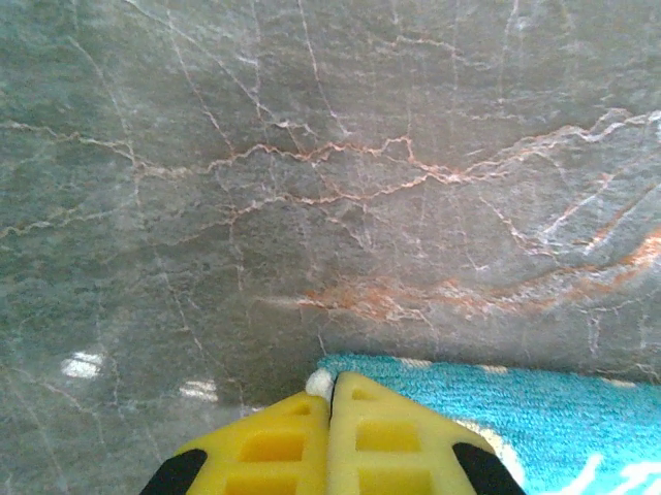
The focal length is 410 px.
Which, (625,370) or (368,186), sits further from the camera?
(625,370)

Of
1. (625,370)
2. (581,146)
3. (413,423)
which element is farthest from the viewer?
(625,370)

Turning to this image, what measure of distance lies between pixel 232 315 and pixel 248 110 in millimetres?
43

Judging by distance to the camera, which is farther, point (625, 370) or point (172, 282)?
point (625, 370)

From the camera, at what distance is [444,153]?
87 millimetres

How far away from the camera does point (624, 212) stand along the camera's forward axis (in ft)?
0.32

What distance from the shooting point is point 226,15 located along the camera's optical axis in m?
0.07

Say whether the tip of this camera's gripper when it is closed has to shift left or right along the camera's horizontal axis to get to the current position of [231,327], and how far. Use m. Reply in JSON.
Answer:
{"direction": "left", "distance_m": 0.022}

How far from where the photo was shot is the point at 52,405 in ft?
0.29

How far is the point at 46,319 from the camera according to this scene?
8.4 cm

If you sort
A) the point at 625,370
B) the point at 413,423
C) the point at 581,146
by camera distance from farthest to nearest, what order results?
the point at 625,370 → the point at 581,146 → the point at 413,423

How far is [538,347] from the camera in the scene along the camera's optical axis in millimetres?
106

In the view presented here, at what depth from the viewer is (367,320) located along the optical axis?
0.10 meters

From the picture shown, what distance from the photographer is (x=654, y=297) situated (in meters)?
0.11

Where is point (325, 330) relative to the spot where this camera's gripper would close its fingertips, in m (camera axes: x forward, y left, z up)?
(0.001, 0.001, 0.016)

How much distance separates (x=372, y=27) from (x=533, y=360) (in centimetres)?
9.1

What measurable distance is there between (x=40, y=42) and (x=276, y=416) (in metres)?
0.08

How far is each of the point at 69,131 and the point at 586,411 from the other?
135 millimetres

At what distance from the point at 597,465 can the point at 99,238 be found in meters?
0.13

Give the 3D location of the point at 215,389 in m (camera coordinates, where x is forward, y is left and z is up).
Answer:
(0.095, 0.026, -0.033)

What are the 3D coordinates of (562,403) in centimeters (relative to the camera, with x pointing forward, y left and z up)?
(10.4, -6.1, -4.0)

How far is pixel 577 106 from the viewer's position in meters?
0.09

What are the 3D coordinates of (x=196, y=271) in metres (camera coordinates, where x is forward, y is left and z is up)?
(0.086, 0.027, -0.005)

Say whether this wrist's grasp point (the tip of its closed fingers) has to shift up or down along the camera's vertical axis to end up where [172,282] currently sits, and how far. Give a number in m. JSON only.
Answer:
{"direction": "up", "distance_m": 0.028}

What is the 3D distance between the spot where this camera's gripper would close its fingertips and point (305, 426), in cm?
2.3

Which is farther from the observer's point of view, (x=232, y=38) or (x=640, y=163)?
(x=640, y=163)

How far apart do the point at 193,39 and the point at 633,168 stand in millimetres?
101
